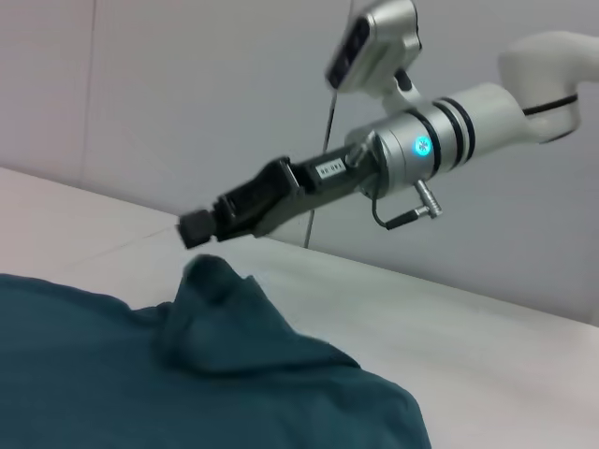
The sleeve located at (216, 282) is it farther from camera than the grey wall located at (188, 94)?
No
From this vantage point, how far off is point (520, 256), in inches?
Point (520, 256) sits about 29.9 inches away.
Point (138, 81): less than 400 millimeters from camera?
No
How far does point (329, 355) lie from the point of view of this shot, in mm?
Looks like 478 millimeters.
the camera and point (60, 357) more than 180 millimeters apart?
Yes
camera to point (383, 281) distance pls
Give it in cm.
I'd estimate 74.7 centimeters.
